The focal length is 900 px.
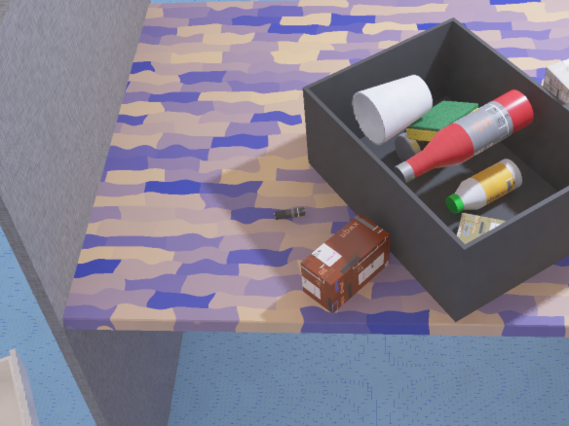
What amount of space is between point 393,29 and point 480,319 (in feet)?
2.28

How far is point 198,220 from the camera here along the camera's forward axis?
148.5 cm

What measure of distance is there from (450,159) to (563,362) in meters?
0.96

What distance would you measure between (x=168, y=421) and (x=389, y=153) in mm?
903

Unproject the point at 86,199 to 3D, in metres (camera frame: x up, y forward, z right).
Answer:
(0.022, 1.486, -0.326)

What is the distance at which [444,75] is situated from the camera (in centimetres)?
159.2

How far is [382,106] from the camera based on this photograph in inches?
53.70

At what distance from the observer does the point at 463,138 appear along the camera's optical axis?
1342 millimetres

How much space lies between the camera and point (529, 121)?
4.544ft

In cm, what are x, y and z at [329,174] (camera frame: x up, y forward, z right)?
(6.3, 149.1, 7.5)

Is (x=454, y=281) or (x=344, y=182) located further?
(x=344, y=182)

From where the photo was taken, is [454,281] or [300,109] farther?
[300,109]

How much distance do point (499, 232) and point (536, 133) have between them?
0.30 m

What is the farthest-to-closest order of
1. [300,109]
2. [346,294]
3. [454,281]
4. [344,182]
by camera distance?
[300,109] > [344,182] > [346,294] > [454,281]

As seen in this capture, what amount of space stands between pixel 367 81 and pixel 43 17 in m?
0.52

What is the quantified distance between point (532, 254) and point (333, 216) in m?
0.33

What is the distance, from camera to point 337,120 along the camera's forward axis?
137.1 centimetres

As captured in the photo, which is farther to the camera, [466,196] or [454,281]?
[466,196]

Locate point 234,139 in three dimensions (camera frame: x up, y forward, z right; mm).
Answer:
(131, 1605, -89)

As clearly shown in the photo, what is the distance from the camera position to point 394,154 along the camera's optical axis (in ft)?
5.08

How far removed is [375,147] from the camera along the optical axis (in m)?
1.56

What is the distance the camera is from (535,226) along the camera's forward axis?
4.126 ft

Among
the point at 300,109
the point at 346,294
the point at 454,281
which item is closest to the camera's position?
the point at 454,281
